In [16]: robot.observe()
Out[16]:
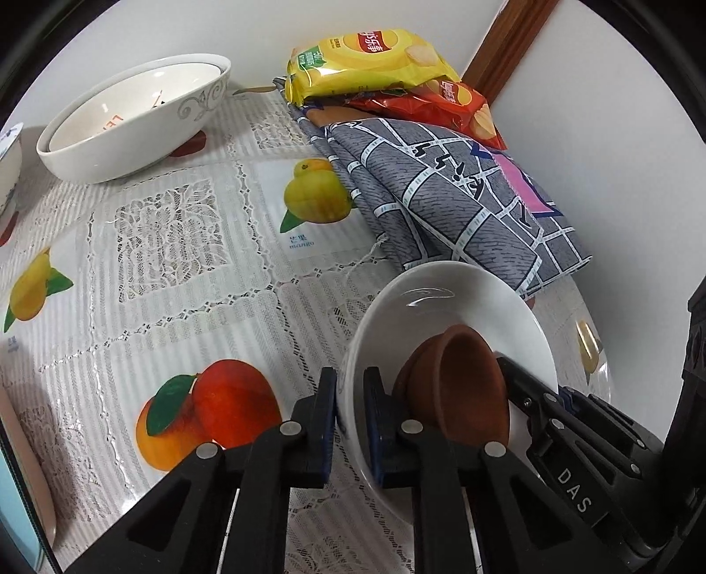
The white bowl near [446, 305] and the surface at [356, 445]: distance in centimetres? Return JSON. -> {"value_cm": 8.5}
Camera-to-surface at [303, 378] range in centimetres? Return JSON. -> {"value_cm": 13.9}
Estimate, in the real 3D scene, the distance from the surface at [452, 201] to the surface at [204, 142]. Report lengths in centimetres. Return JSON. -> {"value_cm": 21.7}
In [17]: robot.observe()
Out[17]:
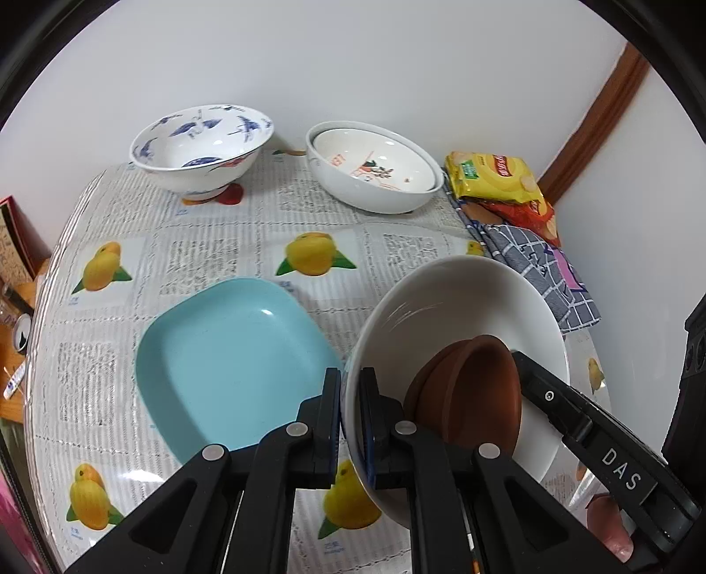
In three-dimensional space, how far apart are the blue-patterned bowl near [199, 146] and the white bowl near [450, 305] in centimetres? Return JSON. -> {"value_cm": 38.7}
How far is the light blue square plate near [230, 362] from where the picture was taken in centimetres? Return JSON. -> {"value_cm": 19.7}
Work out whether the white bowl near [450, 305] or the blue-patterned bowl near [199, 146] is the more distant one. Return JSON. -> {"value": "blue-patterned bowl"}
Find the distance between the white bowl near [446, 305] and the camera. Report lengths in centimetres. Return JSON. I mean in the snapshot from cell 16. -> {"value_cm": 13.3}
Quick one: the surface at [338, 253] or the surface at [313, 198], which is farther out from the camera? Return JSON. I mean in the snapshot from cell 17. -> {"value": "surface at [313, 198]"}
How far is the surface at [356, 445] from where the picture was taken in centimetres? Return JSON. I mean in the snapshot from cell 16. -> {"value_cm": 7.7}
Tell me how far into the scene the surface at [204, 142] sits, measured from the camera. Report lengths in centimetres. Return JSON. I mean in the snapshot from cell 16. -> {"value_cm": 18.9}
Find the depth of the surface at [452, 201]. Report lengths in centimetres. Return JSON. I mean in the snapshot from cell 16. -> {"value_cm": 14.1}
